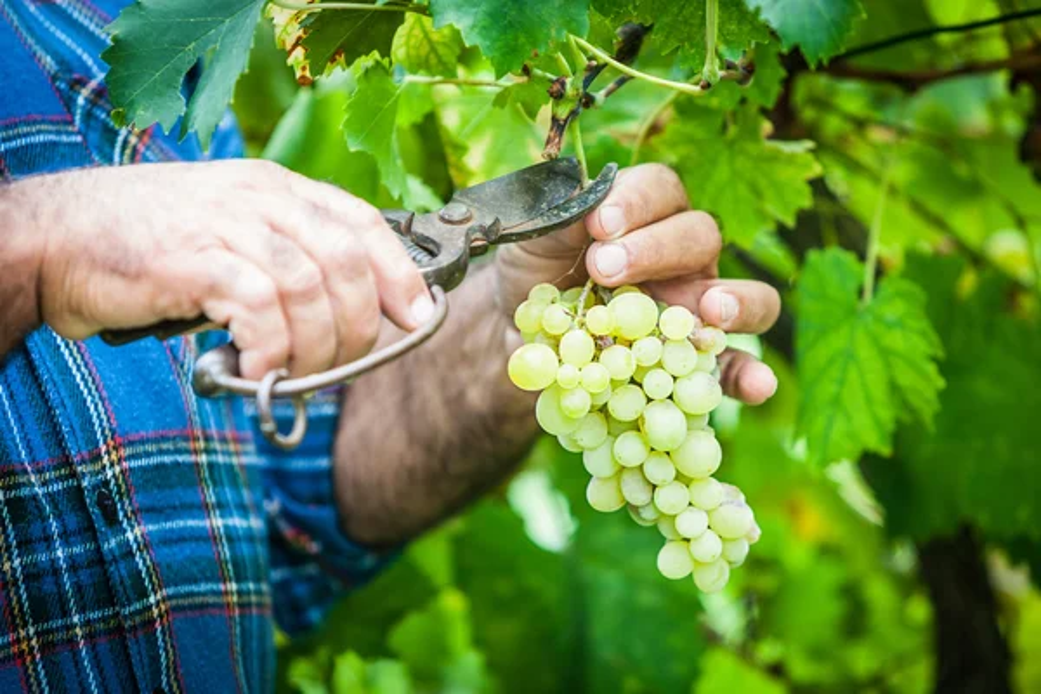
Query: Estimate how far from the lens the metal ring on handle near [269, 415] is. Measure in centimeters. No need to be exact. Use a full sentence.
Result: In this image, the depth of the metal ring on handle near [269, 415] is roughly 59 centimeters.
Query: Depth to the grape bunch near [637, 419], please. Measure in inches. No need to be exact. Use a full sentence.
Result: The grape bunch near [637, 419] lies at roughly 28 inches from the camera.
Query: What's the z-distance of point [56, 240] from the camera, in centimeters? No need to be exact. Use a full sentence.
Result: The camera is separated from point [56, 240] by 63 centimeters.
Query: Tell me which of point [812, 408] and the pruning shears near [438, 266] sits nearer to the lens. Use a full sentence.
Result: Of point [812, 408] and the pruning shears near [438, 266], the camera is closer to the pruning shears near [438, 266].
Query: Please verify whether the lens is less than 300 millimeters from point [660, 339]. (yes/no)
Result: no
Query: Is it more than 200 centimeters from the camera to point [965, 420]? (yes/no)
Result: no
